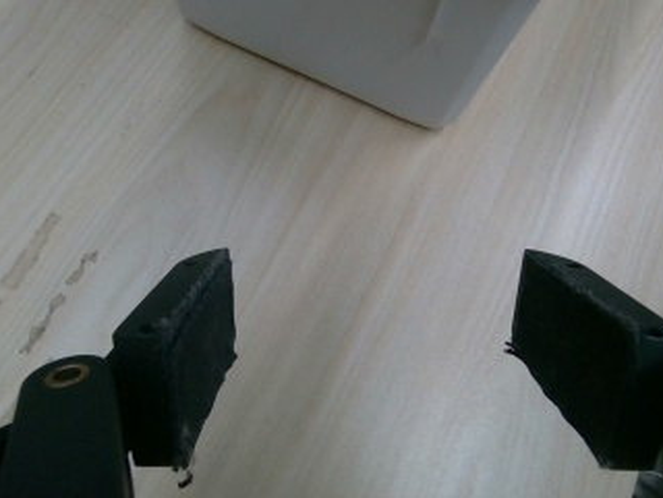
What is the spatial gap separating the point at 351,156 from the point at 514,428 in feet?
0.49

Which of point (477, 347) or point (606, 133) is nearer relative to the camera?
point (477, 347)

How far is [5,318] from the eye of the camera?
0.20 m

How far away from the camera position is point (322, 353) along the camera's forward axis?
0.665 feet

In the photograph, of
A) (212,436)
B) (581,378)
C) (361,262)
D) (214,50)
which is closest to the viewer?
(581,378)

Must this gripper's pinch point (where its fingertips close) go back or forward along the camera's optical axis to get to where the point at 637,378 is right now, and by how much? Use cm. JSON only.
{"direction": "back", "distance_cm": 4.6}

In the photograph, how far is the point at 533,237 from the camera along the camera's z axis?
222mm

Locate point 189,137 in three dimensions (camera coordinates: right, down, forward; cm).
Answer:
(-7.1, -5.5, 22.4)

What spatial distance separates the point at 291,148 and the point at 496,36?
10.8 centimetres

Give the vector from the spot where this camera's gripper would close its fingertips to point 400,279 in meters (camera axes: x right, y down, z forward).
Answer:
(0.022, 0.007, 0.100)

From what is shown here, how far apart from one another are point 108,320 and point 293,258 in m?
0.09

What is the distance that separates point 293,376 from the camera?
200mm

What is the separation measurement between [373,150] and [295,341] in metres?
0.10

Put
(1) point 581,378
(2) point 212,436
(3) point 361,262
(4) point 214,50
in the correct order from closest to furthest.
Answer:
(1) point 581,378 < (2) point 212,436 < (3) point 361,262 < (4) point 214,50

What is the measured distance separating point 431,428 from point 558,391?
0.406 feet

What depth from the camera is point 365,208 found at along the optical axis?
0.22 m

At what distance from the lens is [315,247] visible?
21.4cm

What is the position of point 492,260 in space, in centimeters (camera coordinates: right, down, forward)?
(7.8, 0.6, 21.8)

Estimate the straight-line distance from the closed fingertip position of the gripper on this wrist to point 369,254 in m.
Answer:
0.10

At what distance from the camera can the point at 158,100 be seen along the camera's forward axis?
22.8 cm

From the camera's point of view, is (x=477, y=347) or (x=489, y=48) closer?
(x=489, y=48)

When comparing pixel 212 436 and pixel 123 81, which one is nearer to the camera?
pixel 212 436

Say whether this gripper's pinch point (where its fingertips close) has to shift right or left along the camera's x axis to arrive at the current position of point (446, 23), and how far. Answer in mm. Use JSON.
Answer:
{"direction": "right", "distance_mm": 30}

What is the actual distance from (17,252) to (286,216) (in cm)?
12.4

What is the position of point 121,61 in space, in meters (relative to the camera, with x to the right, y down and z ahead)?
(-0.109, -0.097, 0.233)

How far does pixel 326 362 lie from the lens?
0.20 m

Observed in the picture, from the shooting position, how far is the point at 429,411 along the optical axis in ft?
0.65
